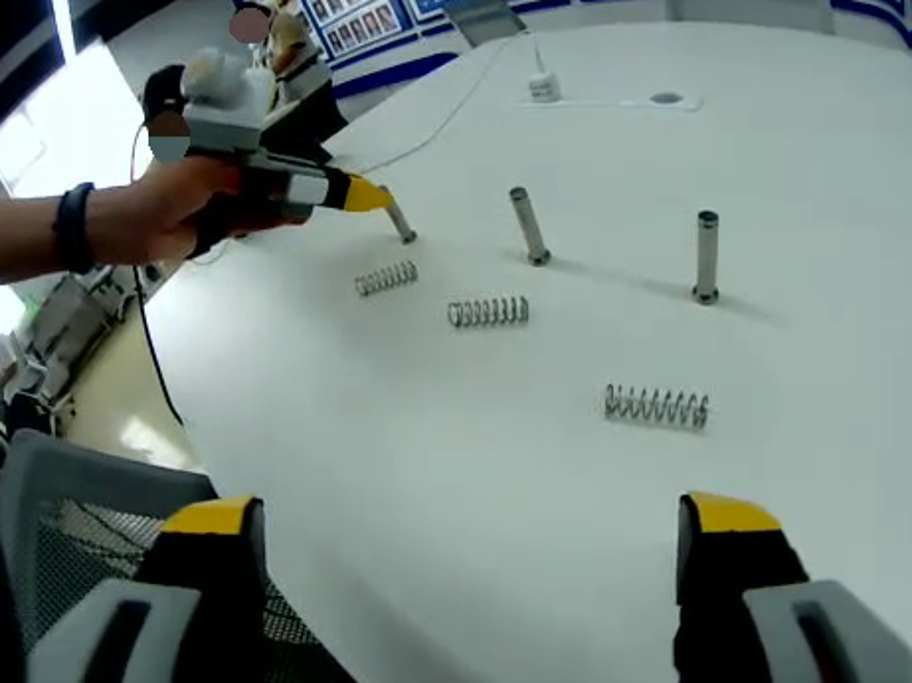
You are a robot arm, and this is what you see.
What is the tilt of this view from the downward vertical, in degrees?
46°
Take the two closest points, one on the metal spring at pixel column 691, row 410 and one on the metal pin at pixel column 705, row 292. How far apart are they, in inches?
2.4 inches
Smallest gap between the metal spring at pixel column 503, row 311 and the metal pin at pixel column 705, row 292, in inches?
4.0 inches
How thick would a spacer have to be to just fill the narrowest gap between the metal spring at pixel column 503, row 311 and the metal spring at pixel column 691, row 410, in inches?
2.9 inches
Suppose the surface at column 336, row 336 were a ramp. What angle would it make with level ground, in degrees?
0°
